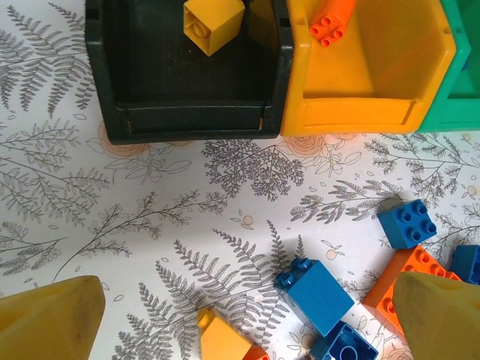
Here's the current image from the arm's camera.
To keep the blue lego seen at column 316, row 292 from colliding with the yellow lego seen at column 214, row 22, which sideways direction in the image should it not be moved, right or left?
left
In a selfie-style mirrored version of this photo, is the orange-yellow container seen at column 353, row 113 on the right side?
no
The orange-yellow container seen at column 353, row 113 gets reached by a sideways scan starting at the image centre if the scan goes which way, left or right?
right
